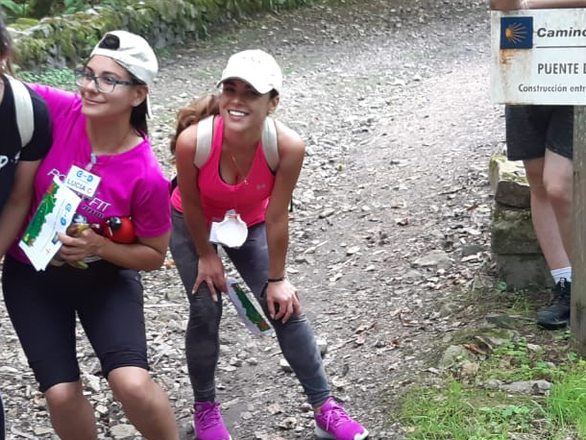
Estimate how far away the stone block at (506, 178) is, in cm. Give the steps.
Opposite edges: (503, 154), (503, 206)
Physical span ≈ 27.6 cm
Apparent span = 206 − 154 = 52 px
Focal length ≈ 960 px
Distance = focal length × physical span ÷ apparent span = 960 × 27.6 ÷ 52 = 509.5 cm
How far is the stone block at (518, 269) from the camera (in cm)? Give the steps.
Opposite edges: (493, 271), (549, 271)
Physical span ≈ 30.0 cm
Apparent span = 549 − 493 = 56 px
Distance = focal length × physical span ÷ apparent span = 960 × 30.0 ÷ 56 = 514.3 cm
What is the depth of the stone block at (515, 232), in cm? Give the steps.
Opposite edges: (491, 250), (540, 250)
Physical span ≈ 26.0 cm
Apparent span = 540 − 491 = 49 px
Distance = focal length × physical span ÷ apparent span = 960 × 26.0 ÷ 49 = 509.4 cm
